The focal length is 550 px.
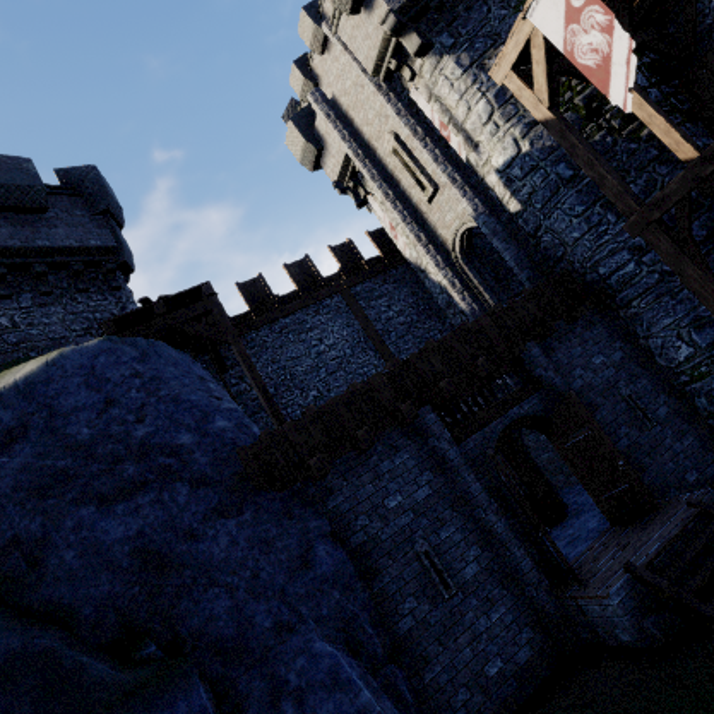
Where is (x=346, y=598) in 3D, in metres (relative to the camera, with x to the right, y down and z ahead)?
(-0.15, 3.65, 9.01)

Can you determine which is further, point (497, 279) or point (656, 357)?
point (497, 279)

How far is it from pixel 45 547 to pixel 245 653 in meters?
3.38

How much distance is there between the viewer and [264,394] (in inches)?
557

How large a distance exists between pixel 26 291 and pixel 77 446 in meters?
7.09

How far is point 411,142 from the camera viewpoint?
16.6 meters

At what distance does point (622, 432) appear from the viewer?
1210 cm

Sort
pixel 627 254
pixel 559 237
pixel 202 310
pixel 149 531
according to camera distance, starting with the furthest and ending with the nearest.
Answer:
pixel 202 310
pixel 559 237
pixel 627 254
pixel 149 531

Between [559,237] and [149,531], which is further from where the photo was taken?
[559,237]

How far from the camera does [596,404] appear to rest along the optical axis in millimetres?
12215

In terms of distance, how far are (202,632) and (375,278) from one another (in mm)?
14660

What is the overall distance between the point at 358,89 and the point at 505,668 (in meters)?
16.4

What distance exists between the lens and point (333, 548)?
9.41 metres

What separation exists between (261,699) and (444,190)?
1354 cm

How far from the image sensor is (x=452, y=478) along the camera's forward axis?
10.7m

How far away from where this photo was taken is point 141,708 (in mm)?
6736

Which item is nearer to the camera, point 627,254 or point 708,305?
point 708,305

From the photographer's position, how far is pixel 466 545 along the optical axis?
10357mm

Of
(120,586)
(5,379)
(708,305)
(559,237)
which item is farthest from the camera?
(559,237)

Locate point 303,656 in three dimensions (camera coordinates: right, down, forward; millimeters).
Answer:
(-703, 3918, 7874)

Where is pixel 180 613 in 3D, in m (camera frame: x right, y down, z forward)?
(-2.38, 3.40, 7.92)

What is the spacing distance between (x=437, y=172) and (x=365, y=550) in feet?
34.5

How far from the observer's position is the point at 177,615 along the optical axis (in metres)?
7.90
